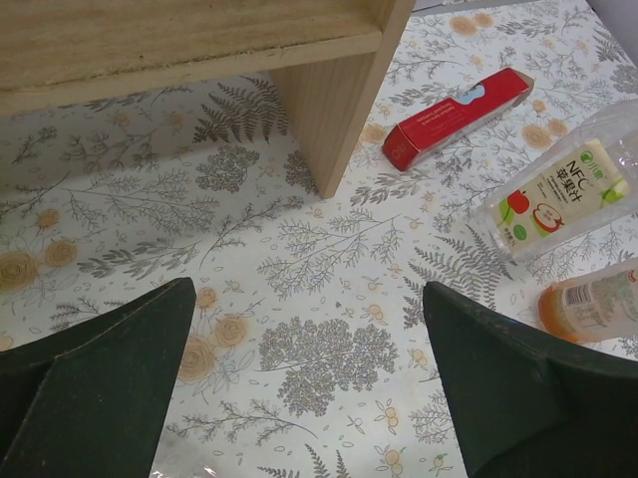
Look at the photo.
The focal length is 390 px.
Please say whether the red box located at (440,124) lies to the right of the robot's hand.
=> Yes.
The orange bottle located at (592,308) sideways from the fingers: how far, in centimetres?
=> My estimate is 25.0 cm right.
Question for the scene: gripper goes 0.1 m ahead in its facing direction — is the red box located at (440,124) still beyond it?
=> Yes.
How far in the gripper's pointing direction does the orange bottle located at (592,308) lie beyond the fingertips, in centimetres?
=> 9.4 cm from the fingertips.
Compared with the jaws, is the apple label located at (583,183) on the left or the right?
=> I'm going with right.
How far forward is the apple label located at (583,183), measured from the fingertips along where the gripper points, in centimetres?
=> The apple label located at (583,183): 15.5 cm.
